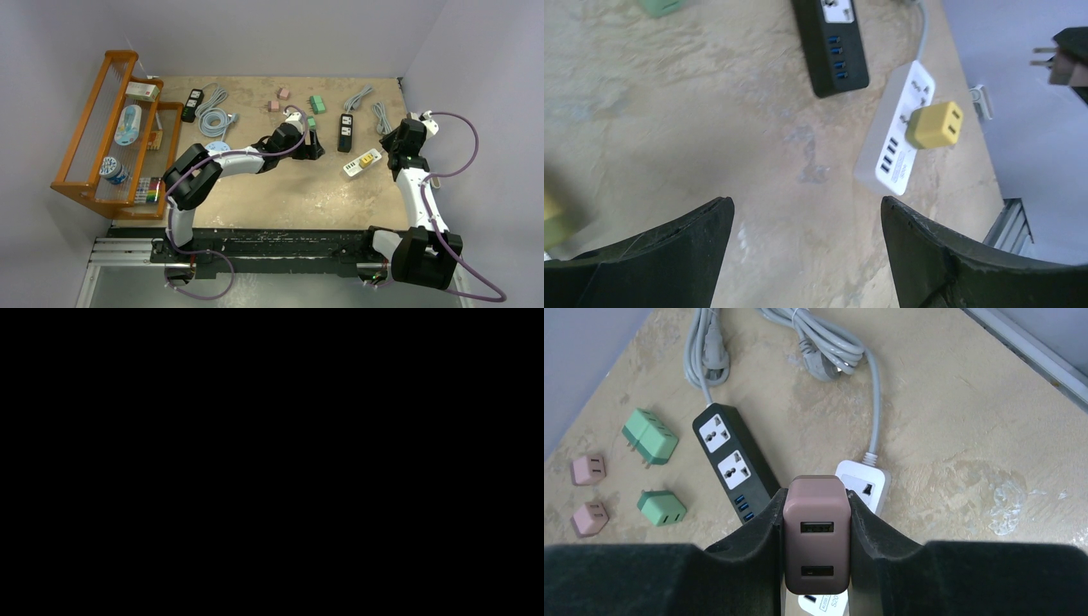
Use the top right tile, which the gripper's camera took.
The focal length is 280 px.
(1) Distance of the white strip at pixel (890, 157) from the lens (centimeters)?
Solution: 27.5 cm
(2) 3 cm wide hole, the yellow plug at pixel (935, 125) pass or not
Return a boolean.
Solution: False
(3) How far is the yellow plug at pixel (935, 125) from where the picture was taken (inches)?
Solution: 10.4 in
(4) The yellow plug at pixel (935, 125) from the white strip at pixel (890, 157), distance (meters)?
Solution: 0.052 m
